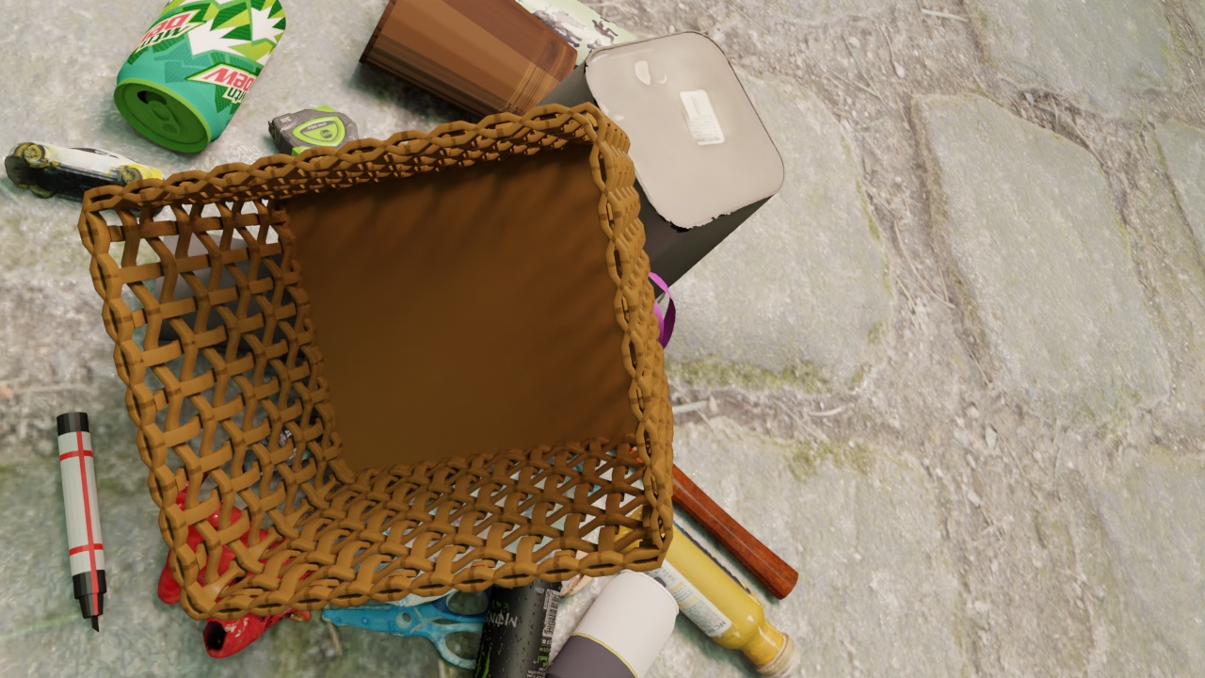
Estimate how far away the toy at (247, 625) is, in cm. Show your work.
Edges: (177, 495), (267, 629)
Real span: about 11.2 cm
Span in the image = sqrt((267 - 177)^2 + (629 - 495)^2) = 161 px
Focal length: about 860 px
Distance from the camera = focal length * real span / span in the image = 860 * 11.2 / 161 = 59.8 cm
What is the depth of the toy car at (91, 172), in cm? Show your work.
Edges: (4, 162), (162, 178)
Real span: about 11.9 cm
Span in the image = sqrt((162 - 4)^2 + (178 - 162)^2) = 159 px
Distance from the camera = focal length * real span / span in the image = 860 * 11.9 / 159 = 64.4 cm
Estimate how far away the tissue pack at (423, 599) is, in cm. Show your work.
Edges: (390, 604), (601, 502)
Real span: about 17.4 cm
Span in the image = sqrt((601 - 390)^2 + (604 - 502)^2) = 234 px
Distance from the camera = focal length * real span / span in the image = 860 * 17.4 / 234 = 63.9 cm
